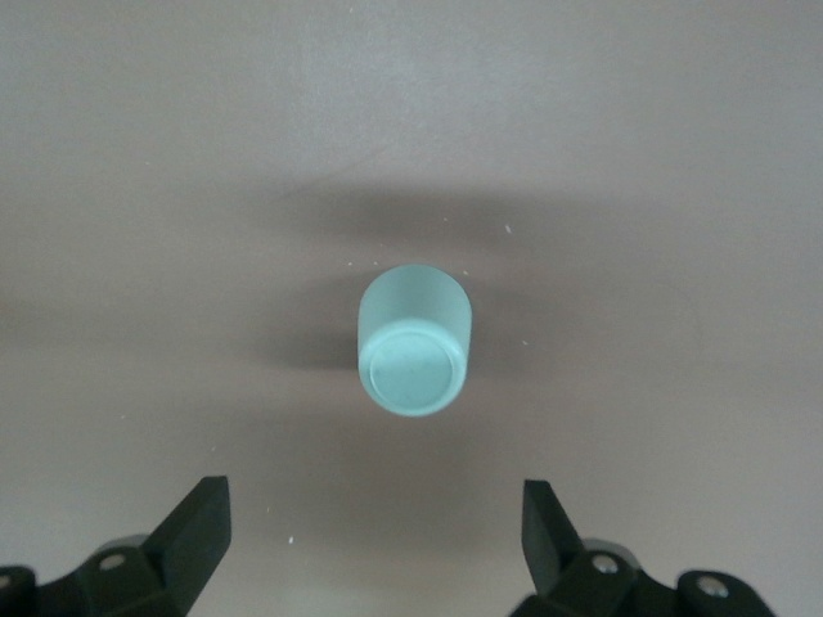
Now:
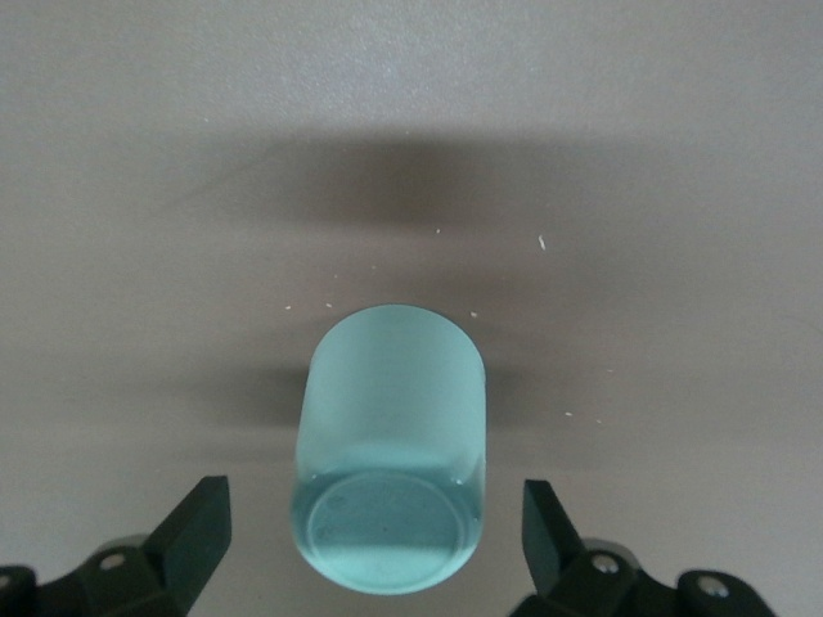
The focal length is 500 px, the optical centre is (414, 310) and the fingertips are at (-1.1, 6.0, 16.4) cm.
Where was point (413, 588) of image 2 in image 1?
[425, 409]
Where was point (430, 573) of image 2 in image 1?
[435, 398]
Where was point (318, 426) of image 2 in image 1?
[370, 321]
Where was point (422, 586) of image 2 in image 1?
[430, 410]
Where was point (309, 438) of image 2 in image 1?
[365, 327]
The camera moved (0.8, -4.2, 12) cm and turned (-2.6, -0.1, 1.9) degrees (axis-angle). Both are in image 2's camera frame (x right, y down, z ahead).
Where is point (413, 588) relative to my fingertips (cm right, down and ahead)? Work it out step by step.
Same point in image 1: (425, 409)
Lens distortion: small
Corrected for the turn = (425, 409) rotated by (2.6, 0.1, -1.9) degrees = (429, 385)
Shift in y = 385 - 588 = -203 px
Pixels from centre = 385 - 310 = 75 px
Depth = (focal length × move down - pixels from centre × move ahead) / shift = (500 × (-4.2) - 75 × 12) / (-203) = (-2100 - 900) / (-203) = -3000 / (-203) = 14.8 cm
Right of the camera = (x - centre x) × depth / focal length = (413 - 414) × 14.8 / 500 = 0.0 cm
Down from the camera = (y - centre y) × depth / focal length = (588 - 310) × 14.8 / 500 = 8.2 cm
Offset = (right, down, depth) - fingertips = (0.0, 8.2, 14.8) - (-1.1, 6.0, 16.4) = (1.1, 2.2, -1.6) cm
Between the fingers? no
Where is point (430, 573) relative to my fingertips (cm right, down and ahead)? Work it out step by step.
Same point in image 1: (435, 398)
Lens distortion: small
Corrected for the turn = (435, 398) rotated by (2.6, 0.1, -1.9) degrees = (438, 374)
Shift in y = 374 - 573 = -199 px
Pixels from centre = 374 - 310 = 64 px
Depth = (focal length × move down - pixels from centre × move ahead) / shift = (500 × (-4.2) - 64 × 12) / (-199) = (-2100 - 768) / (-199) = -2868 / (-199) = 14.4 cm
Right of the camera = (x - centre x) × depth / focal length = (430 - 414) × 14.4 / 500 = 0.5 cm
Down from the camera = (y - centre y) × depth / focal length = (573 - 310) × 14.4 / 500 = 7.6 cm
Offset = (right, down, depth) - fingertips = (0.5, 7.6, 14.4) - (-1.1, 6.0, 16.4) = (1.6, 1.6, -2.0) cm
Between the fingers? maybe
